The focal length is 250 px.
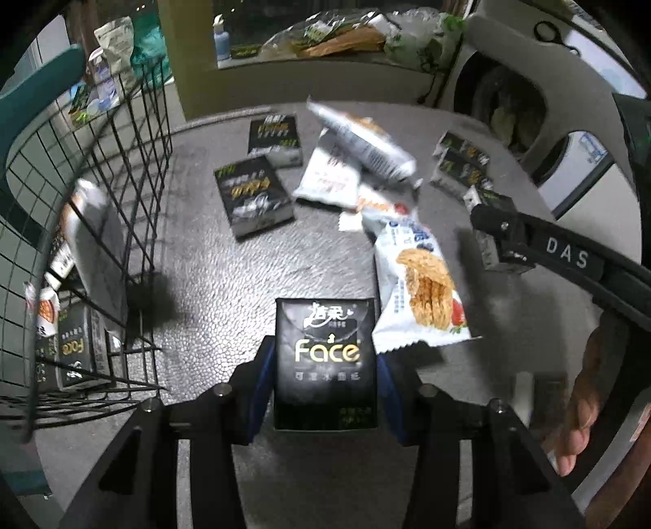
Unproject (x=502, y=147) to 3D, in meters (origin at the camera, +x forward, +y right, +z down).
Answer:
(0.275, 0.280, -0.200)

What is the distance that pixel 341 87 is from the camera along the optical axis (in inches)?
24.75

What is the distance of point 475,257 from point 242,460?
23.0 cm

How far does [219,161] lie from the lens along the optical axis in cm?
20.7

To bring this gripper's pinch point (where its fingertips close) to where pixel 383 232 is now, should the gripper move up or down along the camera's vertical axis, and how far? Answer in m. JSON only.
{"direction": "up", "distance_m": 0.060}

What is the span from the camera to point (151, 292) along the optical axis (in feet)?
0.498

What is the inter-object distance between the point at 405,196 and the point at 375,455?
0.197 meters

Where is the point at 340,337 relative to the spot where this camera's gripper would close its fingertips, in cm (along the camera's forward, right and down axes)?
(-2.0, 0.8, -0.6)

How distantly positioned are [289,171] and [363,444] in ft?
0.712

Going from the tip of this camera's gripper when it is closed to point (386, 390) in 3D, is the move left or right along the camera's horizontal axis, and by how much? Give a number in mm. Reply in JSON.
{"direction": "right", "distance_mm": 26}

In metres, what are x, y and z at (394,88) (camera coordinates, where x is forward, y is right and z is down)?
(0.648, 0.245, -0.637)

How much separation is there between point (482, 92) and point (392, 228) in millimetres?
778

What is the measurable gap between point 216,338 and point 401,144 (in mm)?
255

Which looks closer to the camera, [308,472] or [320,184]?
[308,472]

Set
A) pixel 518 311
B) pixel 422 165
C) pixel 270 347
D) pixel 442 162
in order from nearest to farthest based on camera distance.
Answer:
pixel 270 347 → pixel 518 311 → pixel 442 162 → pixel 422 165

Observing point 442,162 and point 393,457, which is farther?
point 442,162

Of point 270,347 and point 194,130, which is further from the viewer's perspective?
point 194,130

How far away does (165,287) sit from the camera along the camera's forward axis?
15.5cm

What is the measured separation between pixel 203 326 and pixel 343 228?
121 mm

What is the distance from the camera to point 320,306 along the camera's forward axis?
115 millimetres

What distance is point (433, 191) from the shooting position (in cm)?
20.9

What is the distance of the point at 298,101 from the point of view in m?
0.652

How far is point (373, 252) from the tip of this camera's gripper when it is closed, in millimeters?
78

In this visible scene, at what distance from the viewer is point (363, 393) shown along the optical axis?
0.334 feet

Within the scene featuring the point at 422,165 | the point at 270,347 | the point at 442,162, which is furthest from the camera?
the point at 422,165

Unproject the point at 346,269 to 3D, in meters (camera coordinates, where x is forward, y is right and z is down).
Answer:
(0.170, 0.016, -0.004)

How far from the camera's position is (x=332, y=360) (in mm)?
107
